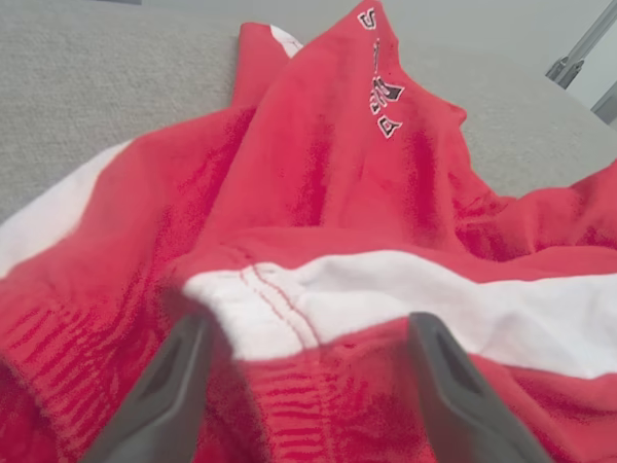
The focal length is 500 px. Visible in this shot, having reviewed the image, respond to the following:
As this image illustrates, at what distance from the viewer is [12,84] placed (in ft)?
0.624

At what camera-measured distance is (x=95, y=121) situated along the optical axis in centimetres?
19.3

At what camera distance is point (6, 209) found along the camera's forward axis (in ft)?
0.488

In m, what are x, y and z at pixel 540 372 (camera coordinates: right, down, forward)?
(0.065, 0.039, 0.135)

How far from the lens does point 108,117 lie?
0.199m

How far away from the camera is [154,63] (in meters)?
0.241

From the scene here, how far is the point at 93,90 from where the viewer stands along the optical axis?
208 millimetres

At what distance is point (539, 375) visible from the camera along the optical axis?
135 mm

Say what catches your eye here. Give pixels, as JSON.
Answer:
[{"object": "ribbed waistband", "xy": [319, 433]}]

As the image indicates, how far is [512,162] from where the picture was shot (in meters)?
0.324
